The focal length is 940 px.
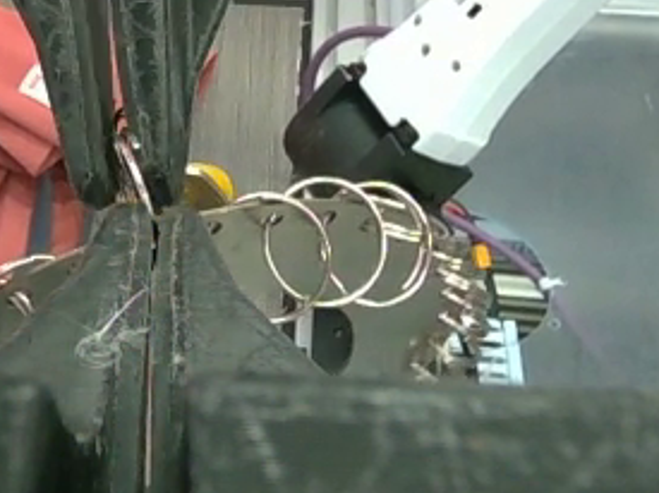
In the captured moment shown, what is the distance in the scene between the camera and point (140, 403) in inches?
3.19

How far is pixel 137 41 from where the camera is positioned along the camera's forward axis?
0.454ft

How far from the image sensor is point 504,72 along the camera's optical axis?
45.0 centimetres

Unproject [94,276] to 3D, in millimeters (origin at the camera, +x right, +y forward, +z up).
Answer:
(-28, 111, -4)

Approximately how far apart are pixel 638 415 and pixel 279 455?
0.046 ft

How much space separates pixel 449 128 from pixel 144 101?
0.333m

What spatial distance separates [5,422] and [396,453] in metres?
0.015

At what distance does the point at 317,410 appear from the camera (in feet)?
0.121

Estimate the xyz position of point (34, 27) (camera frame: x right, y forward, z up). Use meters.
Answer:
(-0.046, 0.140, 0.034)

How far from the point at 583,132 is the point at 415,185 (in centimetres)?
24.5

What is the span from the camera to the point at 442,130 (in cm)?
46.0

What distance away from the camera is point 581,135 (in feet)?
2.228

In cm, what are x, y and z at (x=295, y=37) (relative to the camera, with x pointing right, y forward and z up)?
(-2.5, 71.8, 16.1)

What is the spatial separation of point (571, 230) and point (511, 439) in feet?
2.003

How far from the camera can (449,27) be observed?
17.85 inches

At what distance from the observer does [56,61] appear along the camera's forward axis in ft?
0.456

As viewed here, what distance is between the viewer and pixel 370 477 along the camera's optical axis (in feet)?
0.117
